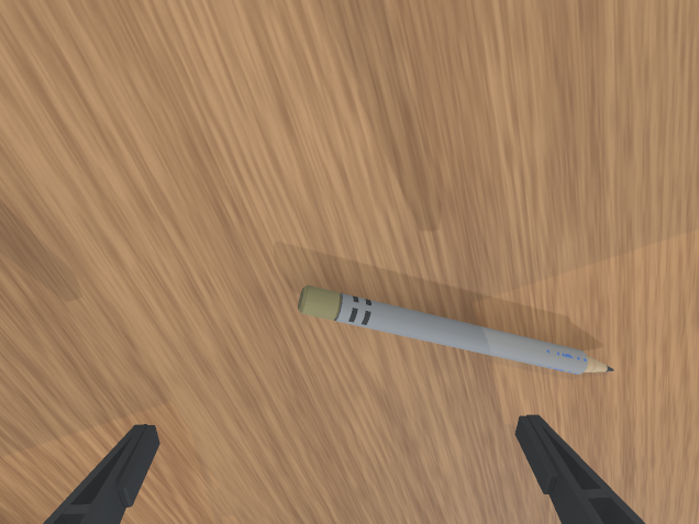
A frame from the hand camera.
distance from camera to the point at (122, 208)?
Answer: Estimated at 116 millimeters.
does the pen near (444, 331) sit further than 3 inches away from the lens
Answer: Yep.
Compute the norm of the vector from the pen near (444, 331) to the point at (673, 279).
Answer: Around 84 millimeters.
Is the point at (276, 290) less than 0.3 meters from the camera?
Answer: Yep.
